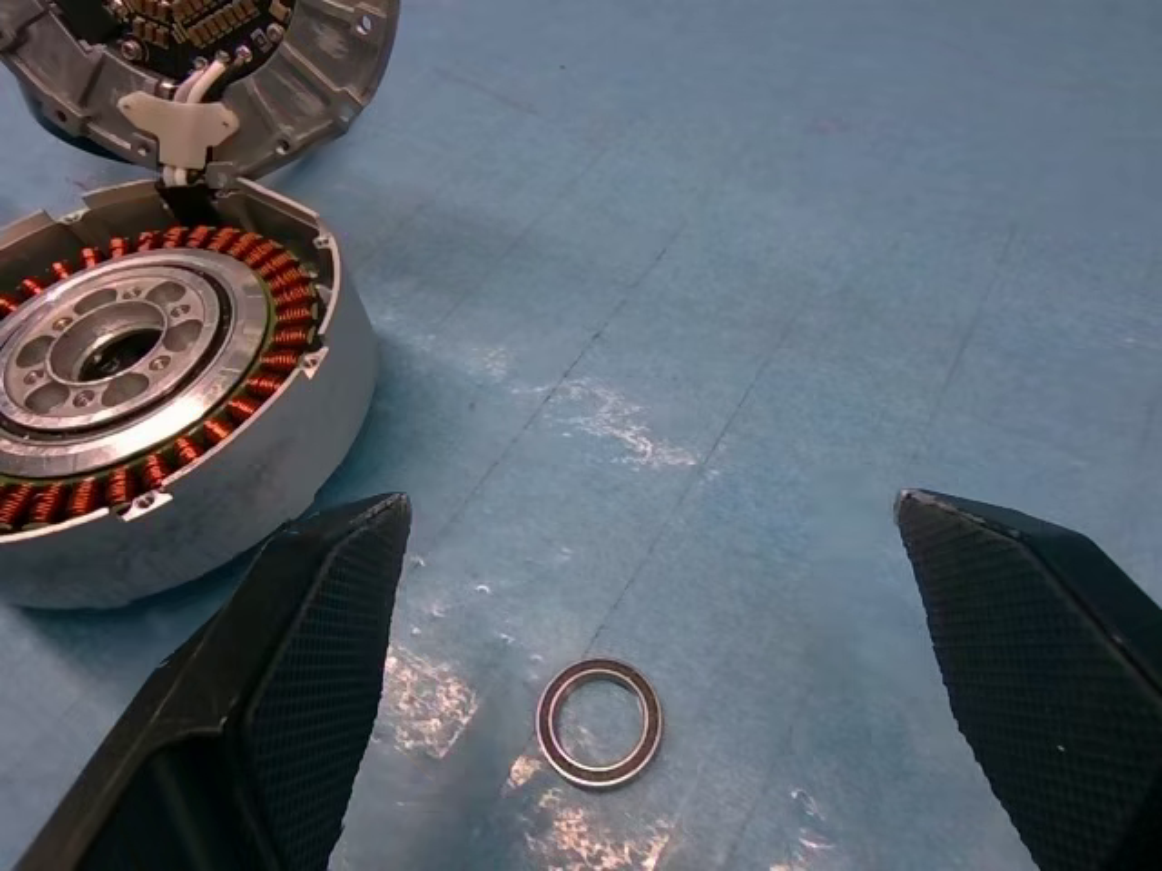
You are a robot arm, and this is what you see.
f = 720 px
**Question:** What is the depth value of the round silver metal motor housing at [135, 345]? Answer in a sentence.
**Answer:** The depth at the round silver metal motor housing at [135, 345] is 0.154 meters.

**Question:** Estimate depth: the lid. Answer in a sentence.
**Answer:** The distance from the camera to the lid is 0.159 meters.

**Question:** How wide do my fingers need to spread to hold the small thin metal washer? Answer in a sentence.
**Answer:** Width-wise, the small thin metal washer comes in at 0.022 meters.

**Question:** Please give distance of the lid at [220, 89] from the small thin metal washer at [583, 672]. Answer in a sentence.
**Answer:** The estimated distance from the small thin metal washer at [583, 672] to the lid at [220, 89] is 0.148 meters.

